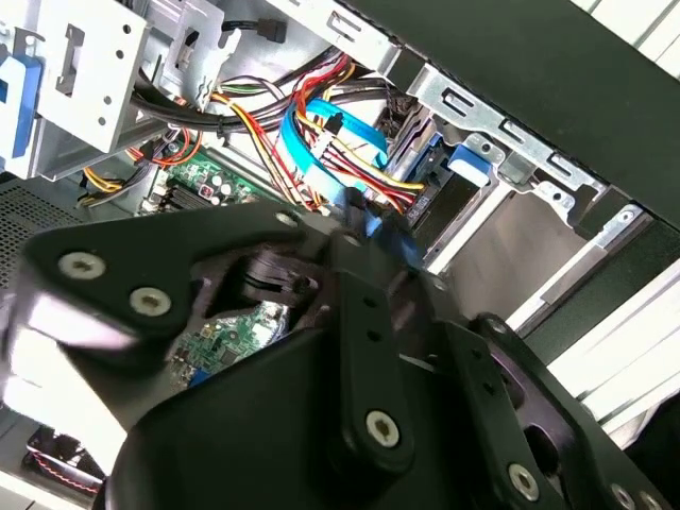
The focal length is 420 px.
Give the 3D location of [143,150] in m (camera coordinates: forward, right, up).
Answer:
(0.297, -0.138, 0.073)

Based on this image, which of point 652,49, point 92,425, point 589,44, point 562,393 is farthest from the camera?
point 652,49

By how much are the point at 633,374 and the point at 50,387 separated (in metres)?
0.469

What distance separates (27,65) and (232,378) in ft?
0.557

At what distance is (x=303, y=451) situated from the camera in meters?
0.064

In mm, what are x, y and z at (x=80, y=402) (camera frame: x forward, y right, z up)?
(67, -42, -24)

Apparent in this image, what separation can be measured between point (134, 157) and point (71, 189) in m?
0.101

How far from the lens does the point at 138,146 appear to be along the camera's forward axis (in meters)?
0.296

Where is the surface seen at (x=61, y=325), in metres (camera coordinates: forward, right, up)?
(0.065, -0.043, -0.011)

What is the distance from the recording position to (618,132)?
0.460ft

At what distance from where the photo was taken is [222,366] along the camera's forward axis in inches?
17.33

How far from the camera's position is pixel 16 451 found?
31.9cm

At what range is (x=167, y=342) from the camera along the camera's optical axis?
6.7 centimetres

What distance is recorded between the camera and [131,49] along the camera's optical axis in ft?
0.529

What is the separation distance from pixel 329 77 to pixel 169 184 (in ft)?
0.652

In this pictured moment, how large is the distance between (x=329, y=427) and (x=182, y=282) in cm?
3.6

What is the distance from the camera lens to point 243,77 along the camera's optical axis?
0.291 metres

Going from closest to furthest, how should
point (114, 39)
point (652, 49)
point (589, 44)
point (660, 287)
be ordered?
1. point (589, 44)
2. point (114, 39)
3. point (652, 49)
4. point (660, 287)

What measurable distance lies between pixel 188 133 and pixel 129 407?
0.301 metres

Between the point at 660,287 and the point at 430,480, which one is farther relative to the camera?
the point at 660,287

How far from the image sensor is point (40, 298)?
0.063m

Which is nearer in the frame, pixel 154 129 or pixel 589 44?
pixel 589 44
